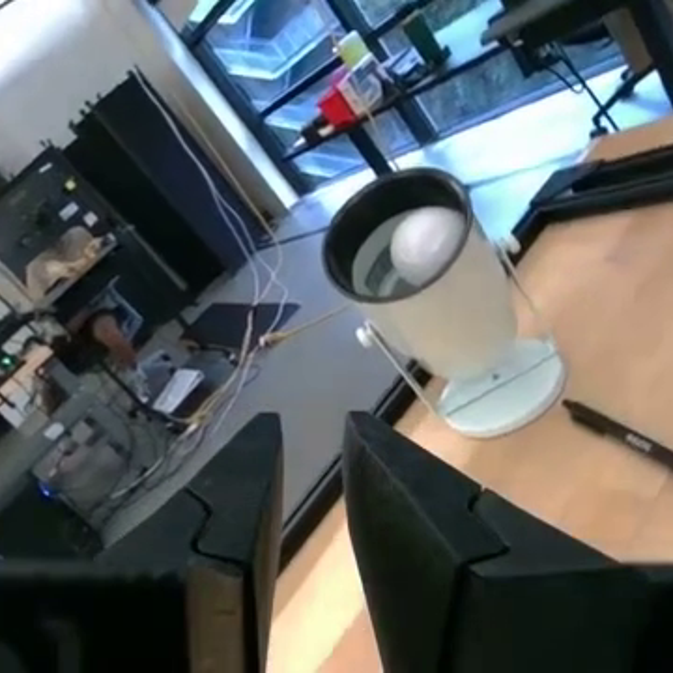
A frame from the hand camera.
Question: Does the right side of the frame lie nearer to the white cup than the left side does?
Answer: Yes

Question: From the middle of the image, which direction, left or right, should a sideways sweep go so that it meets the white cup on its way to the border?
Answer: Right

